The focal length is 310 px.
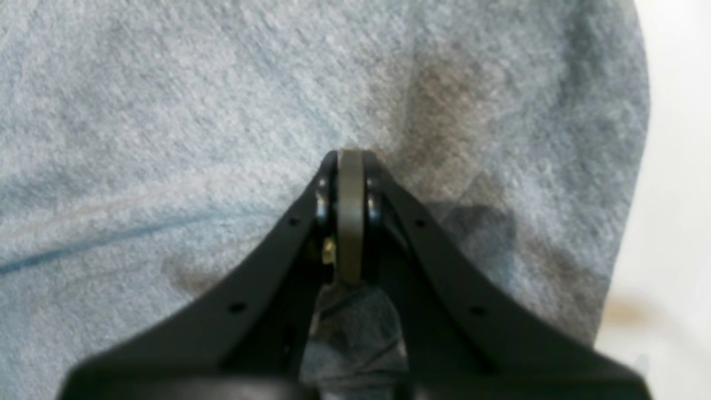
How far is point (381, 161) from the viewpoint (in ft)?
0.39

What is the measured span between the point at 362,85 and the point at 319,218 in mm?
58

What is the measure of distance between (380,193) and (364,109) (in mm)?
41

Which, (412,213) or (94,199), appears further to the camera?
(94,199)

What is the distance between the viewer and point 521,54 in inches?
4.14

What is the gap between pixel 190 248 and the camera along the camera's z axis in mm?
139

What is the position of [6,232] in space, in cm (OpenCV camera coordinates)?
(-18.3, 1.7, 15.5)

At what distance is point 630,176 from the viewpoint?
0.10 metres

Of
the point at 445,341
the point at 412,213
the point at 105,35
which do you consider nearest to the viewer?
the point at 445,341

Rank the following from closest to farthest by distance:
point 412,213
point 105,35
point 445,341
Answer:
1. point 445,341
2. point 412,213
3. point 105,35

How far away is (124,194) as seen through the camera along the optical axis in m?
0.14

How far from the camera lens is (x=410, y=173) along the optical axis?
11.7 cm

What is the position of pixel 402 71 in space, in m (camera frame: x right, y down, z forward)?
(0.017, -0.048, 0.114)

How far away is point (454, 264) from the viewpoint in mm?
69

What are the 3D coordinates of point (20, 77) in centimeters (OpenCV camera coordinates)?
(-16.2, -5.9, 14.3)

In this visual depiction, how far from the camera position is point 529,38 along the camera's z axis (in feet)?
0.34

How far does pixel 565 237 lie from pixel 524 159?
0.103 ft

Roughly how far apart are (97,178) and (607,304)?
8.73 inches

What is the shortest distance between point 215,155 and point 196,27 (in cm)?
5.3

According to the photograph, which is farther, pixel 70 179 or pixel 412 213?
pixel 70 179

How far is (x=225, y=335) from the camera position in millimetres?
51

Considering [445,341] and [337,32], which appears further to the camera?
[337,32]

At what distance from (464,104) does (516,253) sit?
5.8cm
